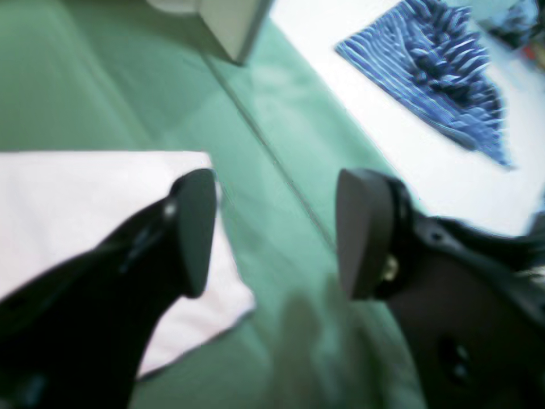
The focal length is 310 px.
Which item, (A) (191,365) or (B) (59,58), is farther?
(B) (59,58)

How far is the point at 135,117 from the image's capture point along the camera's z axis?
319 millimetres

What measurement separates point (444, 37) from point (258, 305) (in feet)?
2.638

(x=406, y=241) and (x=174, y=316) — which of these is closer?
(x=406, y=241)

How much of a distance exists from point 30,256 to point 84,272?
0.708 ft

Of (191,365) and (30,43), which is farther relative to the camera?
(30,43)

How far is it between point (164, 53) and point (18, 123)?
179 millimetres

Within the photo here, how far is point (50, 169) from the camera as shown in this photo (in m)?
0.261

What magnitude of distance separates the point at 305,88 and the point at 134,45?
0.762 feet

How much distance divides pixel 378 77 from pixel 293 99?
0.233 m

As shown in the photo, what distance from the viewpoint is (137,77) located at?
1.125ft

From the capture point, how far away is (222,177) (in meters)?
0.330

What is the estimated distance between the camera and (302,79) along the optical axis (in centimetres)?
47.0

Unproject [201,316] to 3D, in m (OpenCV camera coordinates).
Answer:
(-0.059, 0.094, 0.258)

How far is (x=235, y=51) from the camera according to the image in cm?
41.1

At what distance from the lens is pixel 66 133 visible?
282 mm

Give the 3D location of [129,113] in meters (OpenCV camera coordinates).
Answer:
(-0.146, -0.093, 0.317)

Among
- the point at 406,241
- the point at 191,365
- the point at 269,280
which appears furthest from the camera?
the point at 269,280

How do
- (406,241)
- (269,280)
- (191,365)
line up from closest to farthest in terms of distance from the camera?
(406,241) → (191,365) → (269,280)

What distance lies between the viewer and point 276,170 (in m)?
0.365

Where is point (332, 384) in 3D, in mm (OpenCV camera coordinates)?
(55, 163, 274)

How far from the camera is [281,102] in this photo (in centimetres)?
42.5

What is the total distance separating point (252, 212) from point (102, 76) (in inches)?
8.27
